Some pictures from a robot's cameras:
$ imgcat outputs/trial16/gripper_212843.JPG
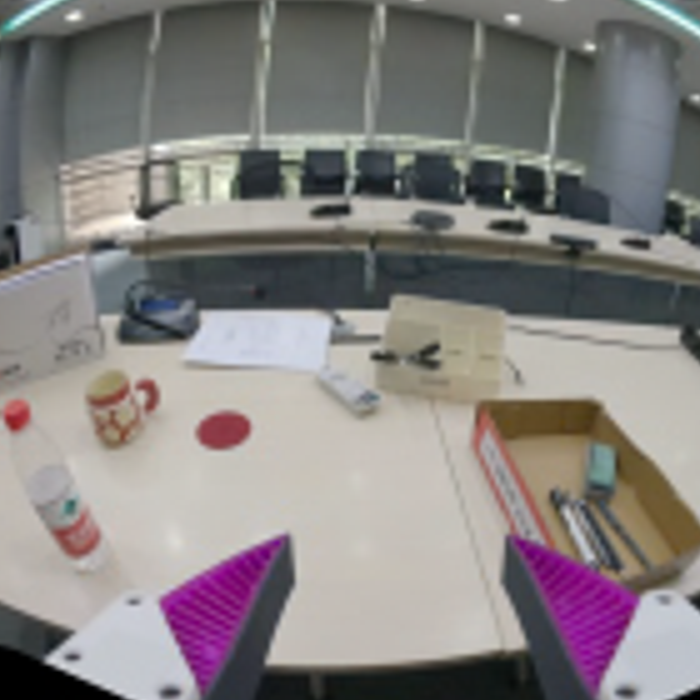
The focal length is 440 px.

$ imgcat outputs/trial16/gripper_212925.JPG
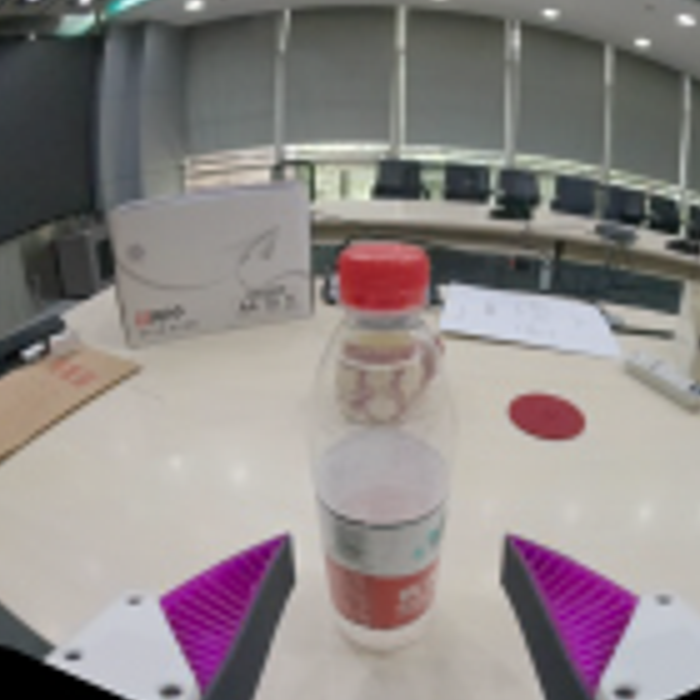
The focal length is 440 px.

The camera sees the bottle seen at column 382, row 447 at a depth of 157 millimetres.
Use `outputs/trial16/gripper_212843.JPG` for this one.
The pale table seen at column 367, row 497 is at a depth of 549 millimetres.
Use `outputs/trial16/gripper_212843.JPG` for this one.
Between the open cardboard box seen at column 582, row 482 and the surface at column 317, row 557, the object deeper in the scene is the open cardboard box seen at column 582, row 482.
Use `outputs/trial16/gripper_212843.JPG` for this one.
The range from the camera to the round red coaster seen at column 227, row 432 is 661 millimetres.
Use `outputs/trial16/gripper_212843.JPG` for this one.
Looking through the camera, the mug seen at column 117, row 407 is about 594 millimetres away.
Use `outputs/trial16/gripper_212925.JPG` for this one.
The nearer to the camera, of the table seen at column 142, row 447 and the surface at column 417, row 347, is the surface at column 417, row 347.
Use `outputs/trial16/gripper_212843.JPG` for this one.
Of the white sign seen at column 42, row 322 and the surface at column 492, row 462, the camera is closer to the surface at column 492, row 462.
